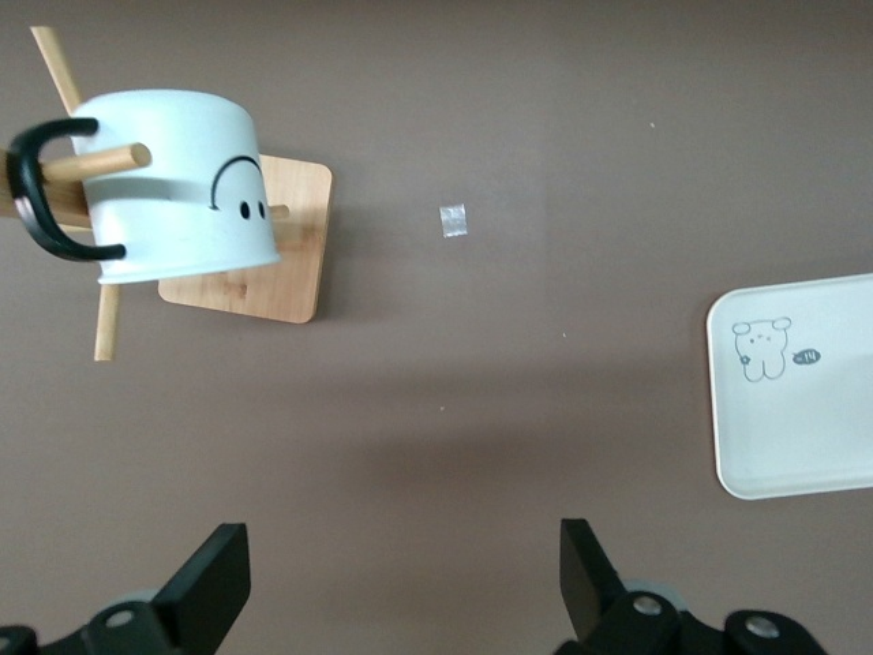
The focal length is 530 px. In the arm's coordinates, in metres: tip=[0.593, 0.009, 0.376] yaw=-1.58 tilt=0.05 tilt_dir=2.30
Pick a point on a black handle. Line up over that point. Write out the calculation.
Black handle: pixel (22, 157)
Where the gripper would land: (443, 349)
Error right in the picture ≈ -0.163 m
Error up in the picture ≈ 0.132 m
Picture right, in the arm's axes = (cos(yaw), sin(yaw)) = (cos(-1.58), sin(-1.58)) = (-0.009, -1.000)
Picture up, in the arm's axes = (-sin(yaw), cos(yaw)) = (1.000, -0.009)
Move = error right × picture right + error up × picture up = -0.163 × (-0.009, -1.000) + 0.132 × (1.000, -0.009) = (0.133, 0.162) m
Goal = tip + move = (0.593, 0.009) + (0.133, 0.162) = (0.726, 0.171) m
Distance to move = √(0.133² + 0.162²) = 0.210 m
Lined up before the move (within 0.02 m)? 0.210 ≥ 0.02, so no
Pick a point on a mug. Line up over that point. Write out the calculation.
Mug: pixel (186, 214)
Where the gripper would land: (443, 349)
Error right in the picture ≈ -0.114 m
Error up in the picture ≈ 0.110 m
Picture right, in the arm's axes = (cos(yaw), sin(yaw)) = (cos(-1.58), sin(-1.58)) = (-0.009, -1.000)
Picture up, in the arm's axes = (-sin(yaw), cos(yaw)) = (1.000, -0.009)
Move = error right × picture right + error up × picture up = -0.114 × (-0.009, -1.000) + 0.110 × (1.000, -0.009) = (0.111, 0.113) m
Goal = tip + move = (0.593, 0.009) + (0.111, 0.113) = (0.704, 0.122) m
Distance to move = √(0.111² + 0.113²) = 0.158 m
Lined up before the move (within 0.02 m)? 0.158 ≥ 0.02, so no
